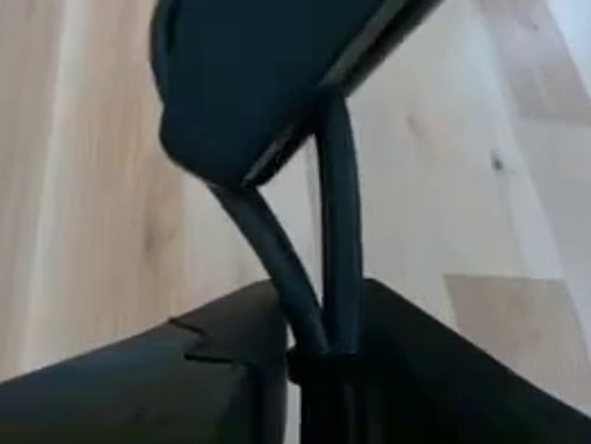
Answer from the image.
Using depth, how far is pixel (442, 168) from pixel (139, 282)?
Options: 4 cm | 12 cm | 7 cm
12 cm
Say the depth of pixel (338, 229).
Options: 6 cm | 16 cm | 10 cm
10 cm
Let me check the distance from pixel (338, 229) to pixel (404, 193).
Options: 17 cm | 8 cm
17 cm
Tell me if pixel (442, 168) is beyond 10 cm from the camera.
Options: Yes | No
Yes
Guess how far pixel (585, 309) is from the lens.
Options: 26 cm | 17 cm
26 cm
